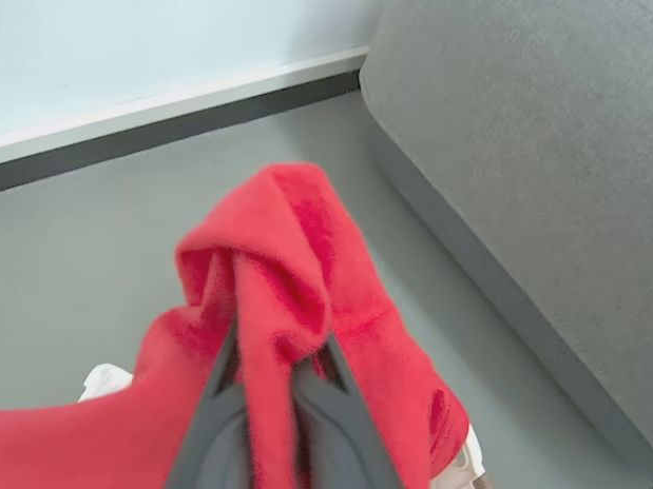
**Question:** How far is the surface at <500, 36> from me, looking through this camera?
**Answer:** about 0.442 meters

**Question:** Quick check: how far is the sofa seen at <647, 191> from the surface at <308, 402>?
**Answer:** about 0.390 meters

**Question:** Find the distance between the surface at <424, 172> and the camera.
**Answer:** about 0.552 meters

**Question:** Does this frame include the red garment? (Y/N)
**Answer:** Y

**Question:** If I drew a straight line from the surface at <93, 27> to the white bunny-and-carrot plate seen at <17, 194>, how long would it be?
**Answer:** white bunny-and-carrot plate not visible

